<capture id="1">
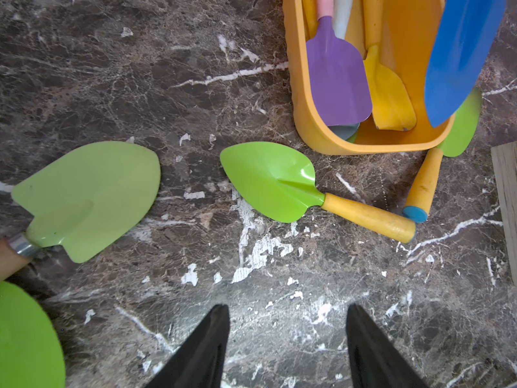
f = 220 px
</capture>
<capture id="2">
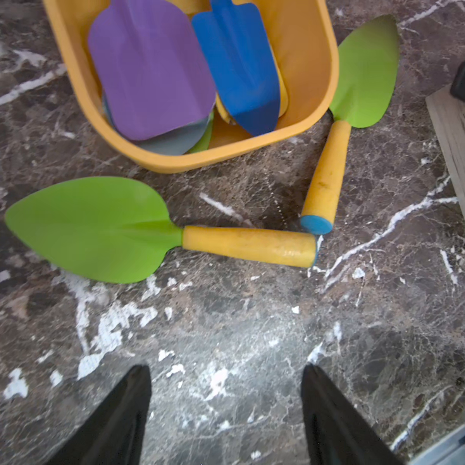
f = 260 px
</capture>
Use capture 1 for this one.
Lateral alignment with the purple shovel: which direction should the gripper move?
right

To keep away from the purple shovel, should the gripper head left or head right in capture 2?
right

